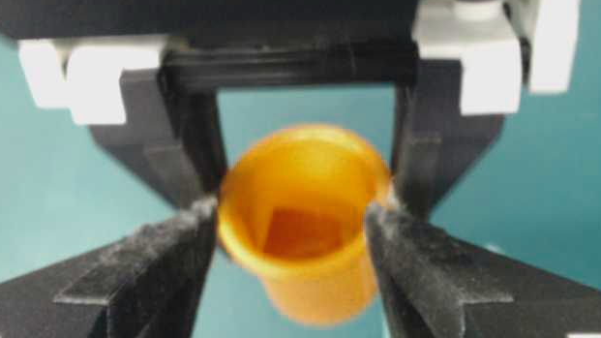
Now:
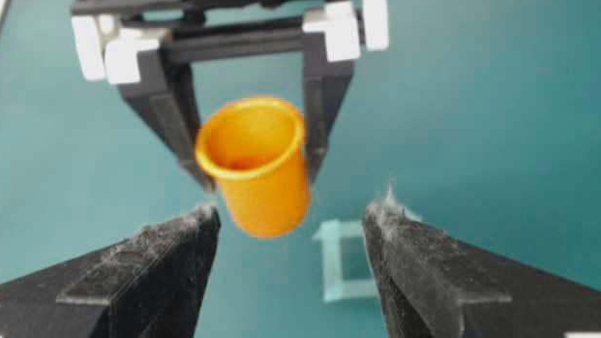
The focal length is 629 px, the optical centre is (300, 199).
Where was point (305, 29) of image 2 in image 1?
[426, 54]
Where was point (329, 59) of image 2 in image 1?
[463, 110]
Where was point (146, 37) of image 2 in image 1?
[139, 45]
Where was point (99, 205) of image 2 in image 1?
[88, 211]
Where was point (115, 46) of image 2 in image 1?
[86, 56]
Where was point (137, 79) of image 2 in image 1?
[122, 120]
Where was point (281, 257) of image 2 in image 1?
hidden
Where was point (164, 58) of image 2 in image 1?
[168, 84]
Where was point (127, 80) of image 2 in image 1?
[104, 121]
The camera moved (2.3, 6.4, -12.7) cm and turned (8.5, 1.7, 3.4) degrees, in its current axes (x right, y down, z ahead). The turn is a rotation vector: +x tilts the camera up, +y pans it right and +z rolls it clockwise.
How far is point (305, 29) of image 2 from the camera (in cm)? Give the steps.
Match in image 1: (426, 54)
Lens distortion: small
With the camera's turn undone = (426, 54) rotated by (-8.5, -1.7, -3.4) degrees = (398, 144)
Disparity in y = 144 - 29 = 115 px
Pixels from centre = 144 - 199 = -55 px
Depth = (focal length * move down - pixels from centre * move ahead) / disparity = (629 * 6.4 - (-55) * (-12.7)) / 115 = (4025.6 - 698.5) / 115 = 3327.1 / 115 = 28.9 cm
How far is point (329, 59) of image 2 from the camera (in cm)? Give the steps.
Match in image 1: (463, 110)
Lens distortion: small
With the camera's turn undone = (463, 110) rotated by (-8.5, -1.7, -3.4) degrees = (439, 195)
Disparity in y = 195 - 59 = 136 px
Pixels from centre = 195 - 199 = -4 px
Depth = (focal length * move down - pixels from centre * move ahead) / disparity = (629 * 6.4 - (-4) * (-12.7)) / 136 = (4025.6 - 50.8) / 136 = 3974.8 / 136 = 29.2 cm
